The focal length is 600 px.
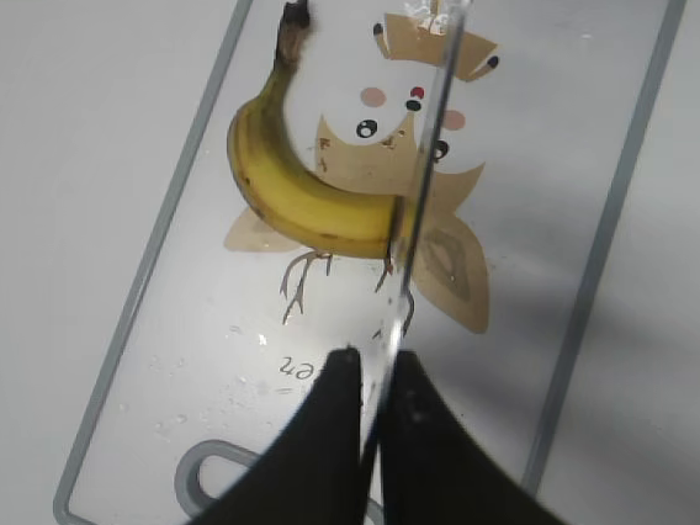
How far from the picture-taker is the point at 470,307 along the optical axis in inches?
11.89

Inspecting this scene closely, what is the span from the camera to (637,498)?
0.072 metres

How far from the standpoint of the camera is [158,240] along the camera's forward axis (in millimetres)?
323

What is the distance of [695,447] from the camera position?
29.1 cm

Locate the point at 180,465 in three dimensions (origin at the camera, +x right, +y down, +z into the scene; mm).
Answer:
(-22, 26, 79)

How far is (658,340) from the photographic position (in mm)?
295

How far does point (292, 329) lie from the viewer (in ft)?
1.023

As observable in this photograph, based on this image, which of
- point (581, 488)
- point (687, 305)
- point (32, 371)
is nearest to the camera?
point (581, 488)

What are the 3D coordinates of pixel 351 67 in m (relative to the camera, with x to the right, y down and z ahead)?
(0.001, -0.103, 0.315)

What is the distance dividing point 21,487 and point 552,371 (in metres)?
0.280

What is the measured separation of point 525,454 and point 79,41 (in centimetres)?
33.6

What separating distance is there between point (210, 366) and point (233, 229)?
72 millimetres

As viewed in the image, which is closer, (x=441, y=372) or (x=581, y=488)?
(x=581, y=488)

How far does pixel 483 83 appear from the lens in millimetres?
307

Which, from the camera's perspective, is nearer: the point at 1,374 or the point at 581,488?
the point at 581,488

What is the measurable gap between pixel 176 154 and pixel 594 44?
0.738 ft

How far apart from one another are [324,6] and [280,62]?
40 millimetres

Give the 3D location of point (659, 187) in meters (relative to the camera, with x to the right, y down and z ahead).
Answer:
(0.154, -0.037, 0.298)

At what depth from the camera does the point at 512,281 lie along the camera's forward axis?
301 millimetres

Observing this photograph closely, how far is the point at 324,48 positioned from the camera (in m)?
0.317

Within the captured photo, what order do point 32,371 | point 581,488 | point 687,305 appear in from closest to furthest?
point 581,488, point 687,305, point 32,371

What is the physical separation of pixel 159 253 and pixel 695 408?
0.911ft
